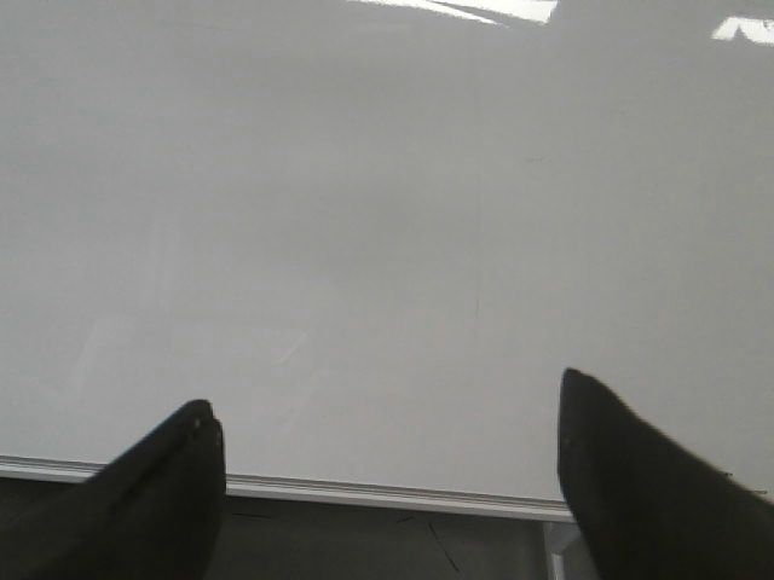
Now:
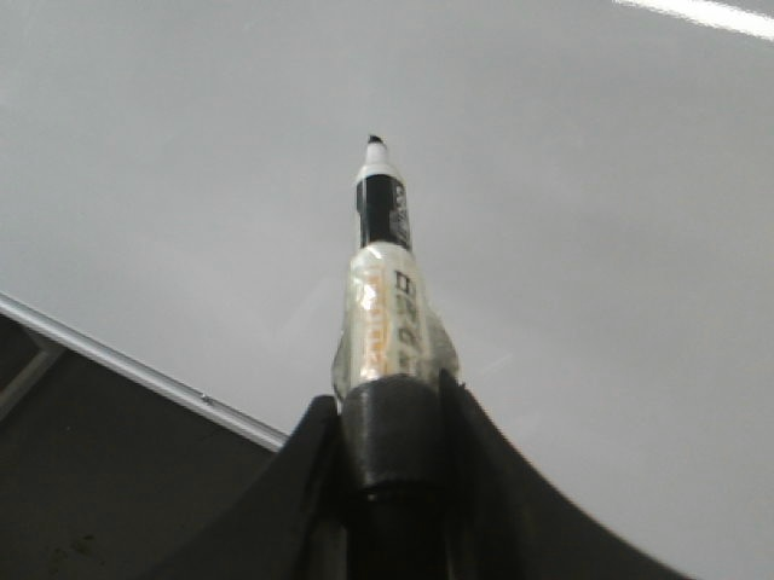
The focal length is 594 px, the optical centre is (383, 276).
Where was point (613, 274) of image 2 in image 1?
[266, 228]
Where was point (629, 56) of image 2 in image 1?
[213, 57]
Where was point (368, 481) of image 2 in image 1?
on the gripper
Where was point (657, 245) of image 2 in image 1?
[287, 198]
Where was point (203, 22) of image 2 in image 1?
out of view
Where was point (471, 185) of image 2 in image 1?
[131, 183]
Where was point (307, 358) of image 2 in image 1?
[40, 378]
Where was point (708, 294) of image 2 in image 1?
[333, 225]
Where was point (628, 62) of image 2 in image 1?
[214, 62]
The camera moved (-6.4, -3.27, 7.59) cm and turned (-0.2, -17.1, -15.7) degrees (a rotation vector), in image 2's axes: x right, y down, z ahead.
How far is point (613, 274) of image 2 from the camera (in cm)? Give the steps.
Same point in image 1: (266, 228)
Lens distortion: small
Corrected for the turn = (266, 228) rotated by (0.2, 17.1, 15.7) degrees = (460, 221)
Disparity in x = 460 - 613 = -153 px
Pixels from centre = 460 - 383 = 77 px
Depth = (focal length * move right - pixels from centre * move ahead) / disparity = (594 * (-6.4) - 77 * 7.59) / (-153) = (-3801.6 - 584.43) / (-153) = -4386.03 / (-153) = 28.7 cm
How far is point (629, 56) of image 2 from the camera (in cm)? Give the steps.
Same point in image 1: (213, 57)
Lens distortion: small
Corrected for the turn = (213, 57) rotated by (0.2, 17.1, 15.7) degrees = (456, 47)
Disparity in x = 456 - 629 = -173 px
Pixels from centre = 456 - 383 = 73 px
Depth = (focal length * move right - pixels from centre * move ahead) / disparity = (594 * (-6.4) - 73 * 7.59) / (-173) = (-3801.6 - 554.07) / (-173) = -4355.67 / (-173) = 25.2 cm
